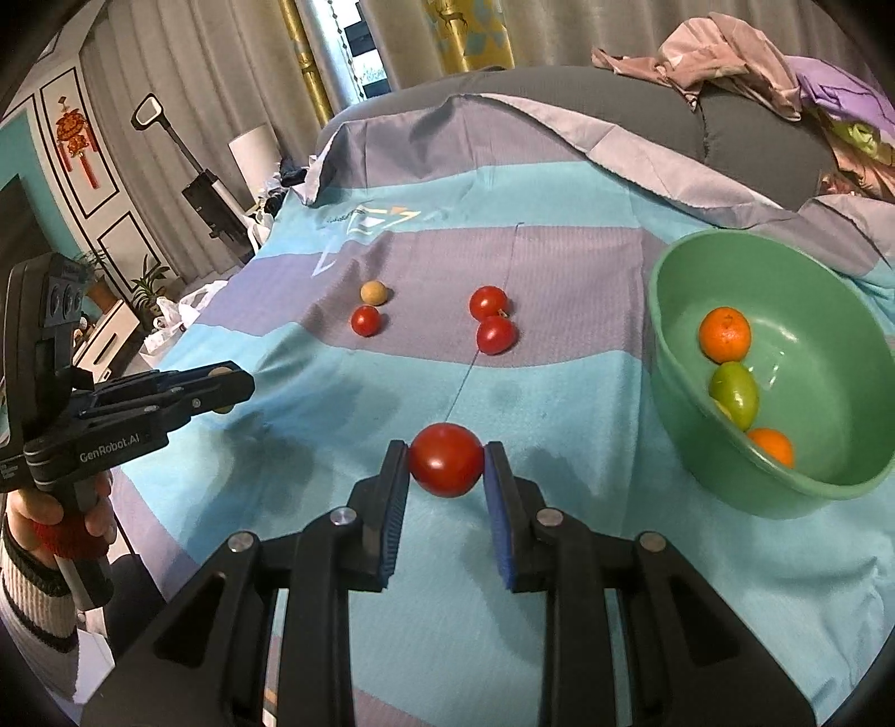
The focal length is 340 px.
[request] Hey, how wide's the red tomato seen at <446, 460>? (in cm) Roughly is fine. Use a full sentence.
[reply] Width-wise, the red tomato seen at <446, 460> comes in at 3cm.
[request] i need the depth for the red tomato seen at <446, 460>
(in cm) Roughly is fine. Use a full sentence.
[reply] The estimated depth of the red tomato seen at <446, 460> from the camera is 11cm.
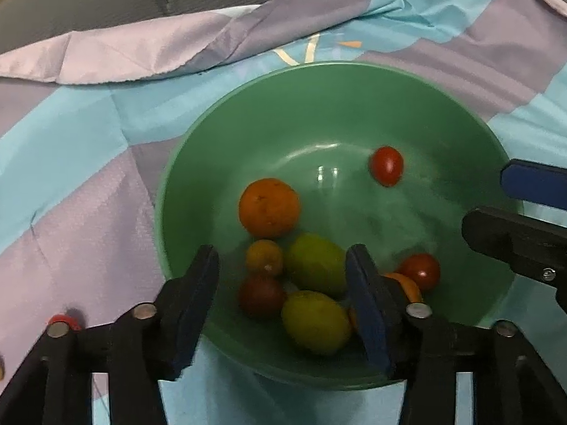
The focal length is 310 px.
[request] Hey, how wide's the small red tomato seen at <386, 163>? (in cm) Roughly is fine. Use a full sentence.
[reply] Width-wise, the small red tomato seen at <386, 163> comes in at 3cm.
[request] i need the depth for the small red tomato seen at <386, 163>
(in cm) Roughly is fine. Use a full sentence.
[reply] The estimated depth of the small red tomato seen at <386, 163> from the camera is 22cm.
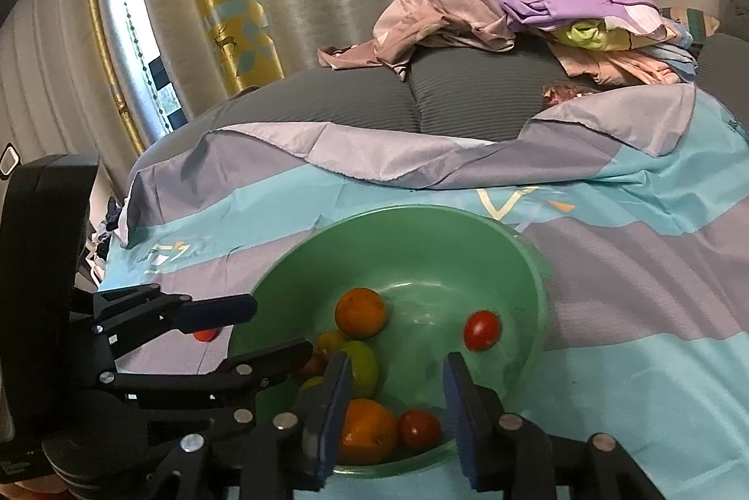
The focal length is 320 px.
[request] i need the depth for the green bowl seen at <437, 264>
(in cm) Roughly is fine. Use a full sentence.
[reply] The estimated depth of the green bowl seen at <437, 264> from the camera is 26cm.
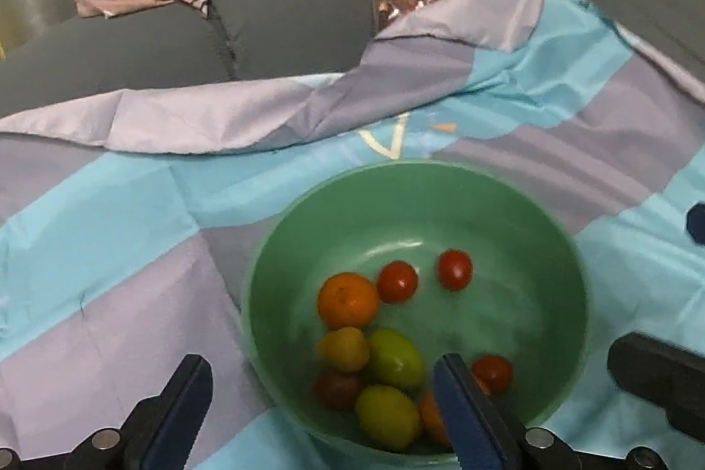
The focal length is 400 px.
[request] i need the depth for the yellow-green fruit seen at <387, 414>
(in cm) Roughly is fine. Use a full sentence.
[reply] The estimated depth of the yellow-green fruit seen at <387, 414> from the camera is 21cm.
